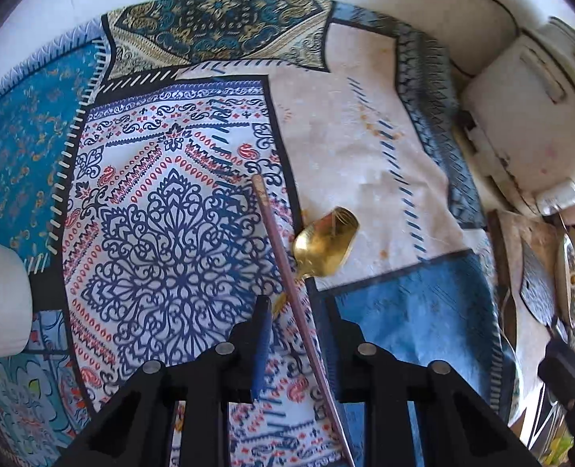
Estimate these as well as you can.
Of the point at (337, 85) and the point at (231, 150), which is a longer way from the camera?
the point at (337, 85)
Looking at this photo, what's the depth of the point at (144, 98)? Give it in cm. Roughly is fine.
about 16 cm
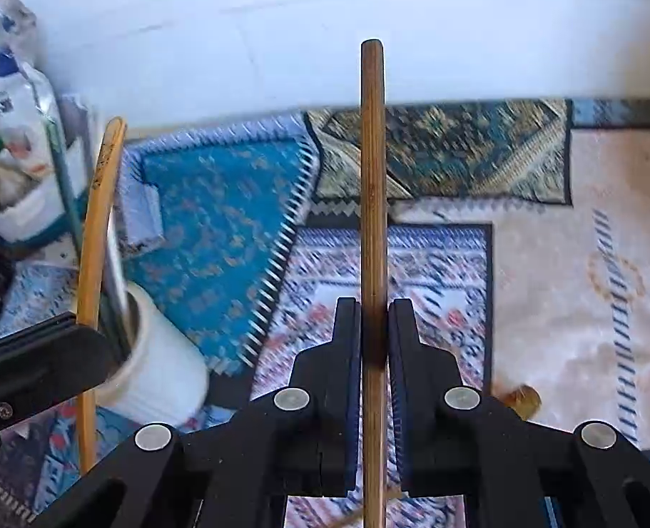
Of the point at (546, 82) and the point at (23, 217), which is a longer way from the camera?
the point at (23, 217)
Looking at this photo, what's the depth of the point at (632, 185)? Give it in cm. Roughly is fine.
about 32 cm
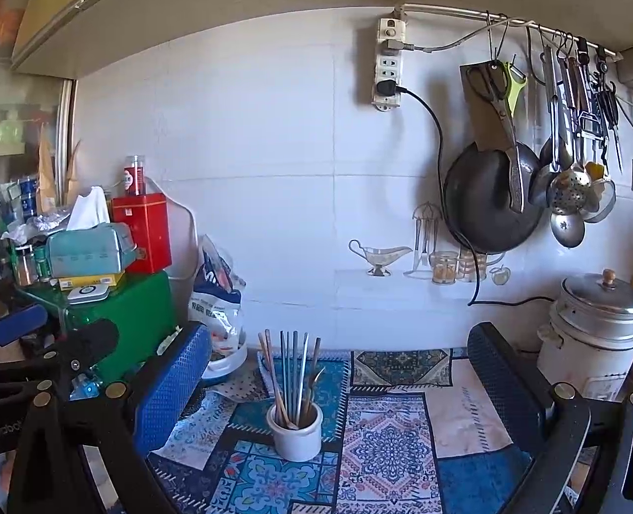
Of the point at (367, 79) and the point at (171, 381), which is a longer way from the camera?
the point at (367, 79)
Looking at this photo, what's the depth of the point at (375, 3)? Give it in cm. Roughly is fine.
about 46 cm
